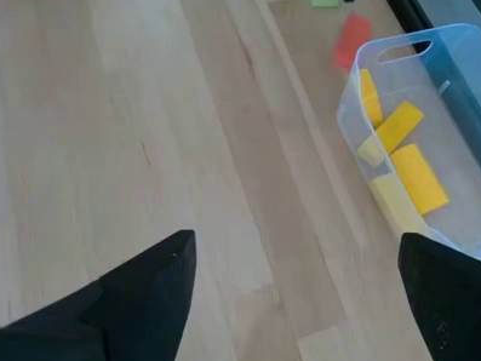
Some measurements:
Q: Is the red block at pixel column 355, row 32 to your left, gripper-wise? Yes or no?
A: No.
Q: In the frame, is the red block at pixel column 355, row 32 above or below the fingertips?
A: Above.
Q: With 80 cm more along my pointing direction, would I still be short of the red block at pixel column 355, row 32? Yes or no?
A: No.
